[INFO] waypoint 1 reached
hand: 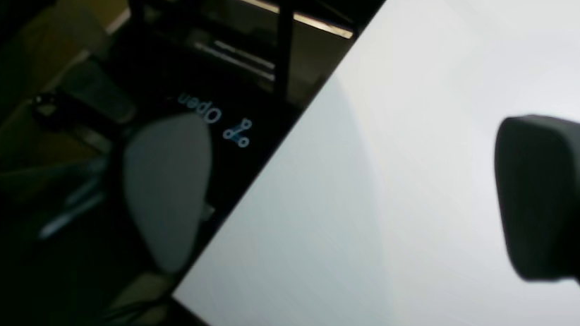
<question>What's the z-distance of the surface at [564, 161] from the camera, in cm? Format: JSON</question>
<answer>{"answer_cm": 6.0}</answer>
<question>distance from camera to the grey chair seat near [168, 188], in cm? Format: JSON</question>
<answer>{"answer_cm": 8.5}</answer>
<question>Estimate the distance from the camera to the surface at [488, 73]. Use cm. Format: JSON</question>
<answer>{"answer_cm": 27.0}</answer>
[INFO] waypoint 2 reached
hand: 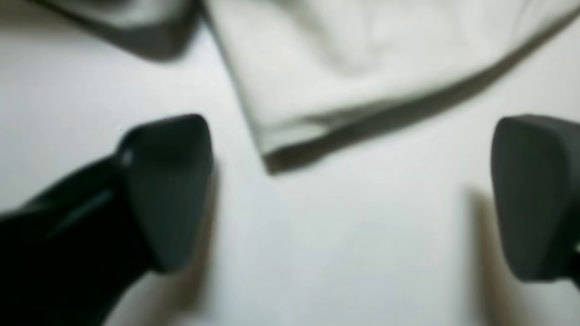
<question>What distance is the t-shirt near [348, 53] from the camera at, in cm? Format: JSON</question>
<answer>{"answer_cm": 13.2}</answer>
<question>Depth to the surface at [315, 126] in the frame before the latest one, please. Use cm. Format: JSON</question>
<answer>{"answer_cm": 29.3}</answer>
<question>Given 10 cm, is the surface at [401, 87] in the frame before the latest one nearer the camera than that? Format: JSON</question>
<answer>{"answer": false}</answer>
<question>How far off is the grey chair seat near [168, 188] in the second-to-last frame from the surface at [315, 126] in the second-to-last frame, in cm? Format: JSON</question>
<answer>{"answer_cm": 21.5}</answer>
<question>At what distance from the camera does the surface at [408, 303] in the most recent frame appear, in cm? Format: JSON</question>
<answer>{"answer_cm": 13.1}</answer>
